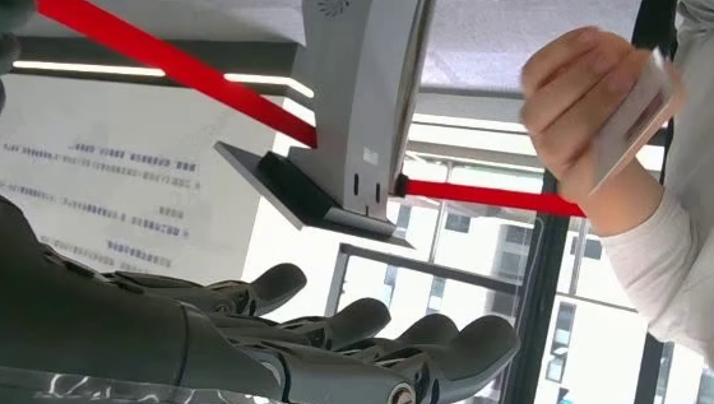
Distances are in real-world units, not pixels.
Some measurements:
* **straight-line distance the spot at 508,126 to the spot at 680,27:** 262 cm.
* **depth of the spot at 247,260:** 302 cm.
* **the spot at 542,259 range from camera:** 317 cm.
* **the spot at 539,326 camera range:** 313 cm.
